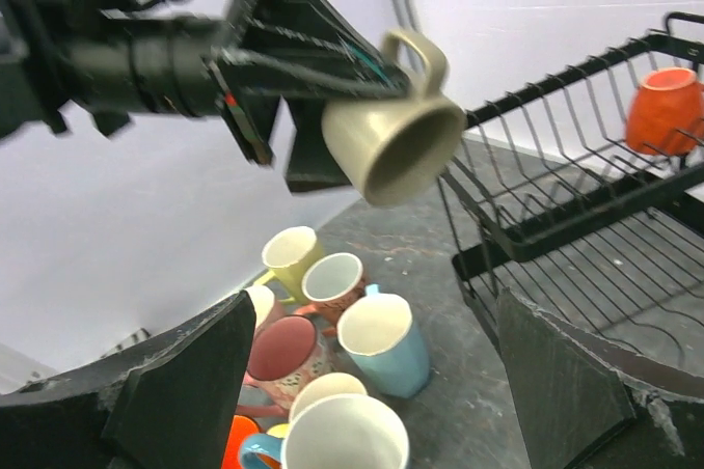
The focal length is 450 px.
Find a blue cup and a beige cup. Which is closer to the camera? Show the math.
Blue cup: at (379, 334), depth ≈ 47.0 cm
Beige cup: at (391, 137), depth ≈ 20.2 cm
Compare the depths: 20.2 < 47.0
Closer to the camera: beige cup
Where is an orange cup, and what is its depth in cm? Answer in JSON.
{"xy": [676, 101], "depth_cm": 36.2}
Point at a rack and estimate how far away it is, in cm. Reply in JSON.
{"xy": [684, 277], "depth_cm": 49.9}
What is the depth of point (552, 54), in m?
0.67
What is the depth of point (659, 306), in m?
0.48
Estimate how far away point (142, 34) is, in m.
0.24
